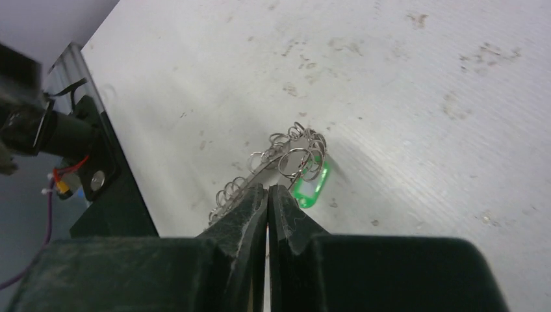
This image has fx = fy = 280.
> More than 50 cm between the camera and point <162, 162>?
No
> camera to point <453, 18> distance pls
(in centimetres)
The camera is 24.1 cm from point <453, 18>.
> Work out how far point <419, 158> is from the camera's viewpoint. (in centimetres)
Close to 22.3 cm.
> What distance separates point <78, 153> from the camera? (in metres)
It's roughly 0.414 m from the lens.
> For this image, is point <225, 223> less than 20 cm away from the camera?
Yes
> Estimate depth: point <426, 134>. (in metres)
It's 0.225 m away.
